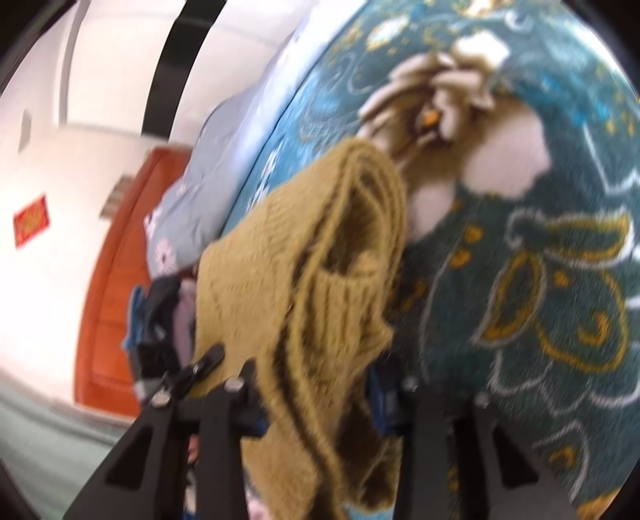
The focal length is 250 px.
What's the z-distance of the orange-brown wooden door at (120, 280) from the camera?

0.899 m

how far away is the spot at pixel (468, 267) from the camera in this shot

0.080 m

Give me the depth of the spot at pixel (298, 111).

0.337 m

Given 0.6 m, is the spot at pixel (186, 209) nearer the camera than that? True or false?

False

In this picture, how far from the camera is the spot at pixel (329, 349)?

0.078 m

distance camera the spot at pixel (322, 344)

0.078 m

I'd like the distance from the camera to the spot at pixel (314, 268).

0.079 m

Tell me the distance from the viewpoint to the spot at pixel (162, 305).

0.424 m

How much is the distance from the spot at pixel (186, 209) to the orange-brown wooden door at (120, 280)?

0.520 m

